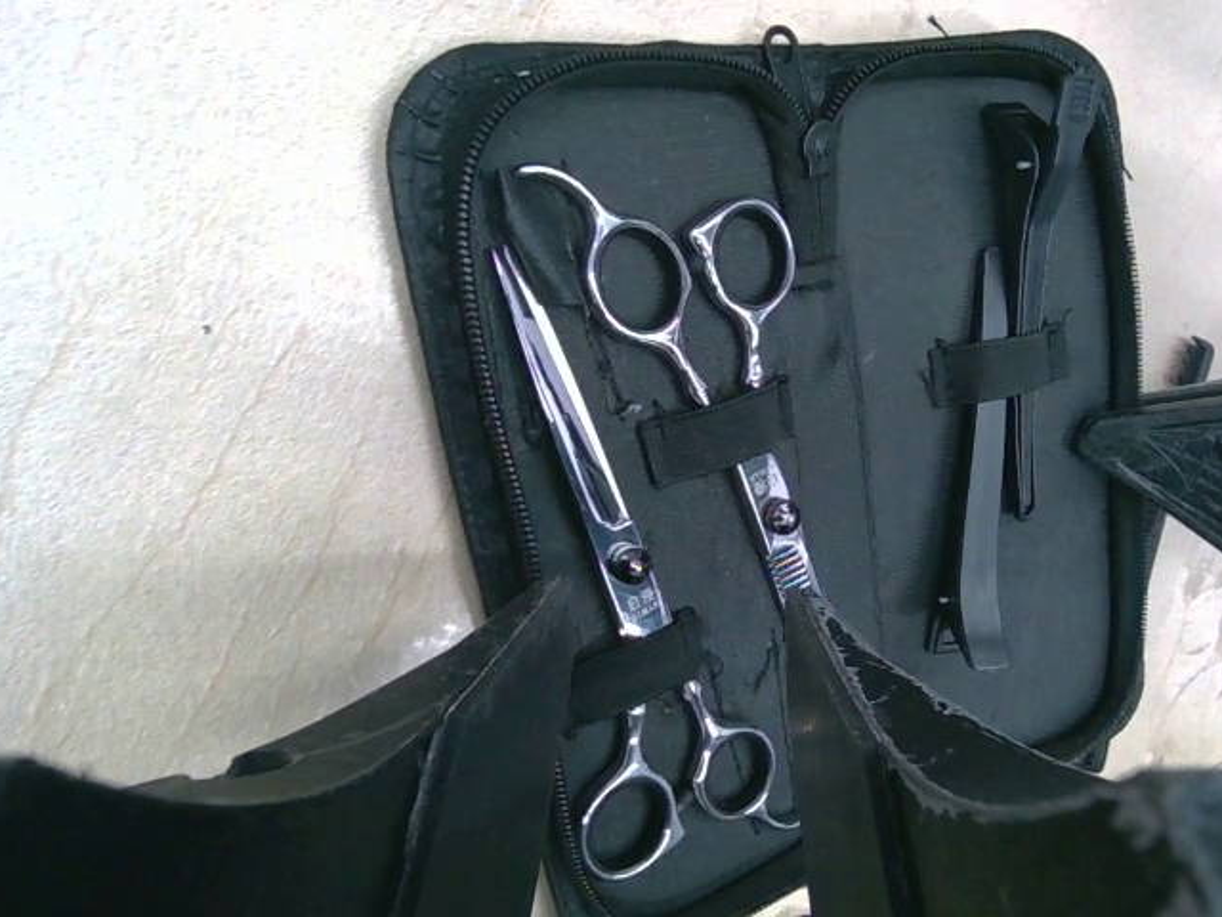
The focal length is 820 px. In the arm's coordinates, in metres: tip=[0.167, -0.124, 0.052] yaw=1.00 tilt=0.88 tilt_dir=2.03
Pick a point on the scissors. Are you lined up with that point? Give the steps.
Scissors: pixel (644, 616)
Going straight down, the gripper lands at: (595, 560)
Gap right in the picture ≈ 0.012 m
Gap up in the picture ≈ -0.015 m
Picture right, in the arm's axes = (cos(yaw), sin(yaw)) = (cos(1.00), sin(1.00)) = (0.540, 0.841)
Picture up, in the arm's axes = (-sin(yaw), cos(yaw)) = (-0.841, 0.540)
Move = gap right × picture right + gap up × picture up = 0.012 × (0.540, 0.841) + (-0.015) × (-0.841, 0.540) = (0.019, 0.002) m
Goal = tip + move = (0.167, -0.124) + (0.019, 0.002) = (0.186, -0.122) m
Length of the move = √(0.019² + 0.002²) = 0.019 m
Lined up (within 0.02 m)? 0.019 < 0.02, so yes
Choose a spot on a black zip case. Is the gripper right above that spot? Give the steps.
Black zip case: pixel (846, 132)
Going straight down, the gripper lands at: (595, 560)
Gap right in the picture ≈ 0.066 m
Gap up in the picture ≈ 0.098 m
Picture right, in the arm's axes = (cos(yaw), sin(yaw)) = (cos(1.00), sin(1.00)) = (0.540, 0.841)
Picture up, in the arm's axes = (-sin(yaw), cos(yaw)) = (-0.841, 0.540)
Move = gap right × picture right + gap up × picture up = 0.066 × (0.540, 0.841) + 0.098 × (-0.841, 0.540) = (-0.047, 0.108) m
Goal = tip + move = (0.167, -0.124) + (-0.047, 0.108) = (0.120, -0.016) m
Length of the move = √((-0.047)² + 0.108²) = 0.118 m
Lined up (within 0.02 m)? 0.118 ≥ 0.02, so no
